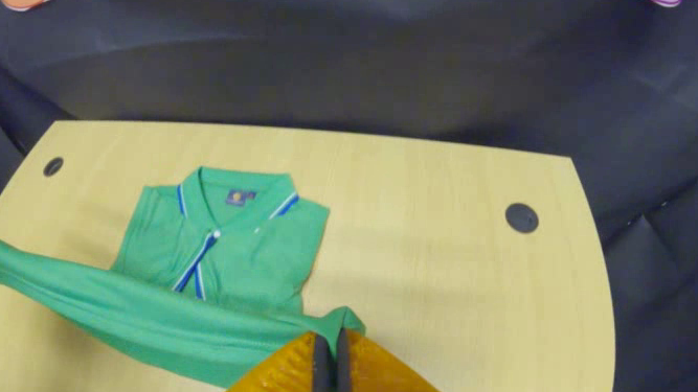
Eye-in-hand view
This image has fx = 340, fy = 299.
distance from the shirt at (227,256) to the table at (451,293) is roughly 27.5 cm
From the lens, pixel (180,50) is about 41.7 cm away.
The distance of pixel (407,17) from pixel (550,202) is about 36.7 cm.
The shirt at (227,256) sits 39.1 cm from the camera.
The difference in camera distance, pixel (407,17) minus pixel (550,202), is -10.9 cm.
